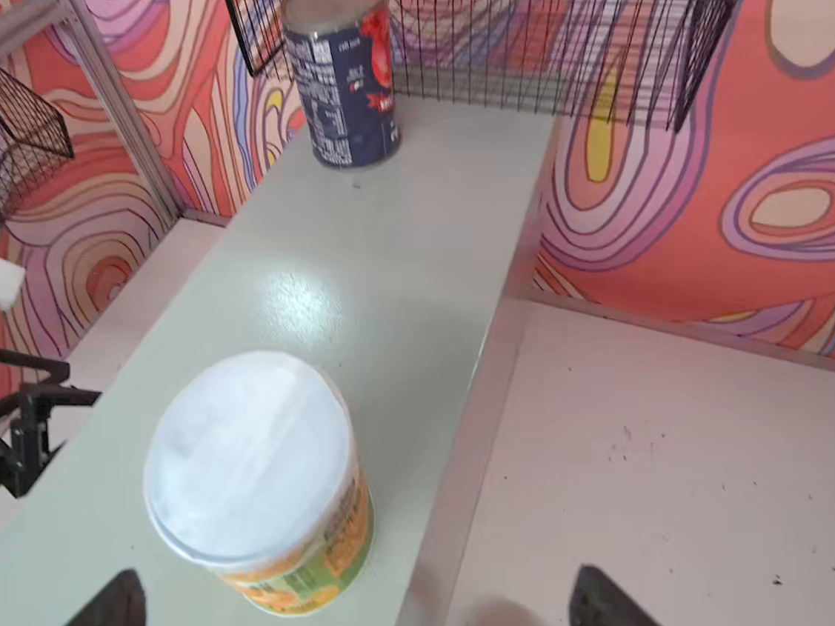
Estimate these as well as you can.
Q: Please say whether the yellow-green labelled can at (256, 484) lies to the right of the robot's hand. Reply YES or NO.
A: NO
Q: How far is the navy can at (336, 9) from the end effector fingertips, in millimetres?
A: 328
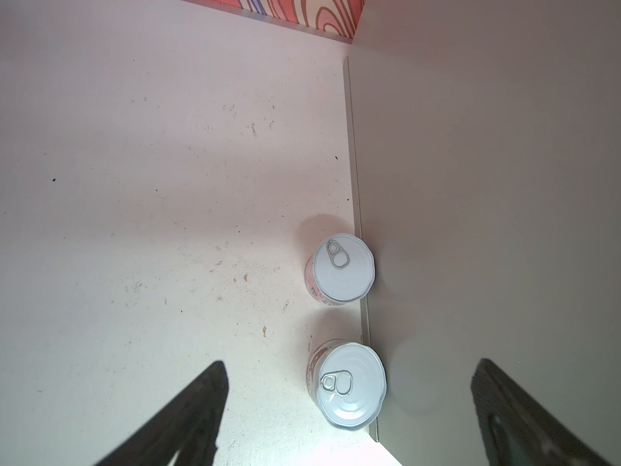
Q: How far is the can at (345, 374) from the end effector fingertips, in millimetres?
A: 193
